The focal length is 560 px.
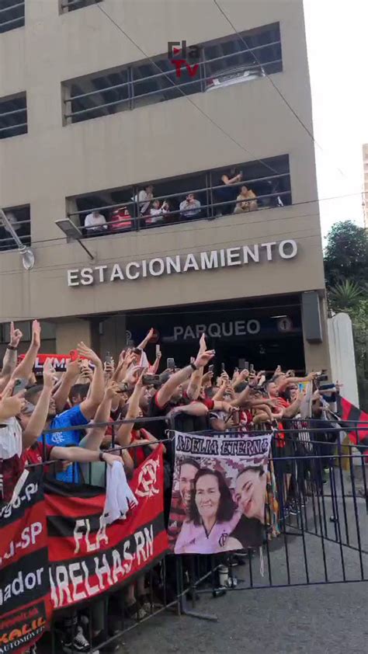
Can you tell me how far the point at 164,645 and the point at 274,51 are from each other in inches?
634

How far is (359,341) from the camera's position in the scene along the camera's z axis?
19.4 metres

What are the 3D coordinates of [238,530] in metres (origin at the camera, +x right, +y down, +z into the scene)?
(0.46, 1.71, 4.71)

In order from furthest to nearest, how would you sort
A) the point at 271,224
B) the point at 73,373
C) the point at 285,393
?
the point at 271,224, the point at 285,393, the point at 73,373

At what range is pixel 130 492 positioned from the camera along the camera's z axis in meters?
4.01

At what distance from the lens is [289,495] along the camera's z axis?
6105 mm

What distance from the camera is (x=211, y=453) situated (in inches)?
182

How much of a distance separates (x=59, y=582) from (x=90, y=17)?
1874 cm

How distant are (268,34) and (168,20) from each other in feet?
9.99

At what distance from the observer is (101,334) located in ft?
60.8

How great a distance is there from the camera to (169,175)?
16.5 meters

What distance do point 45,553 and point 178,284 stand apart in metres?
13.1

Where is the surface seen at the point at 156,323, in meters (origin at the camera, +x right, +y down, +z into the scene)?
(-0.89, -0.11, 18.17)

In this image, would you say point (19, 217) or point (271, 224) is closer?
point (271, 224)

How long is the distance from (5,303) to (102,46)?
346 inches

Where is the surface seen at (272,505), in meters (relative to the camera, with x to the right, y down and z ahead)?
(0.90, 1.80, 5.70)

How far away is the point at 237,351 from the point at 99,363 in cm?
1457

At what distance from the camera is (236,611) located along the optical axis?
15.2 ft

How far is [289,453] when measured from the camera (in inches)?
251

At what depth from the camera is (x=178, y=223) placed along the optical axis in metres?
16.4

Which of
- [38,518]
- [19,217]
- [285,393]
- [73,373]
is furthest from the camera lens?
[19,217]

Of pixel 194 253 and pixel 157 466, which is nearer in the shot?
pixel 157 466

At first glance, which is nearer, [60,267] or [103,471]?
[103,471]
